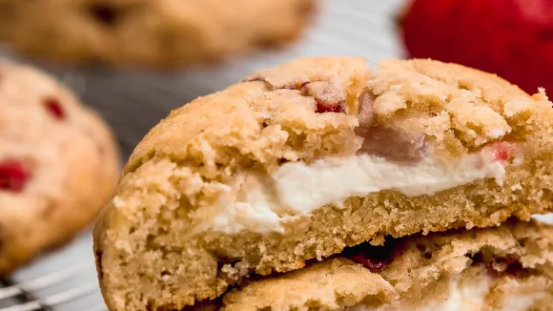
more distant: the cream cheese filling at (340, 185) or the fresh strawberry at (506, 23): the fresh strawberry
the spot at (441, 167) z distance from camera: 20.0 centimetres
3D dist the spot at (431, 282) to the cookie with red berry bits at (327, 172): 2.5 centimetres
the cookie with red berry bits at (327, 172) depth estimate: 19.7 centimetres
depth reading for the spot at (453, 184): 20.1 centimetres
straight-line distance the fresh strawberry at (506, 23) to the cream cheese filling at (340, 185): 6.6 centimetres
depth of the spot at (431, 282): 20.6 centimetres
